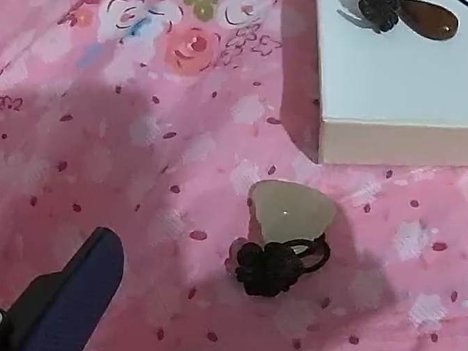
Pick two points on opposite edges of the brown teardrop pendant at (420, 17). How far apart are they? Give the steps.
Actual size ~ 3.6 cm
Endpoints: (399, 11), (458, 29)
Size in pixels = sqrt((458 - 399)**2 + (29 - 11)**2) = 62 px
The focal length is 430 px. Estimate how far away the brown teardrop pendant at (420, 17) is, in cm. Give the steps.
Depth = focal length * actual size / size in pixels = 430 * 3.6 / 62 = 25.0 cm
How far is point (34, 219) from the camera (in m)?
0.15
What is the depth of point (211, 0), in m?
0.24
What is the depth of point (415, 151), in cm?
17.6
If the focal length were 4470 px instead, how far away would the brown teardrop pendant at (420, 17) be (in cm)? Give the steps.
Depth = focal length * actual size / size in pixels = 4470 * 3.6 / 62 = 259.5 cm
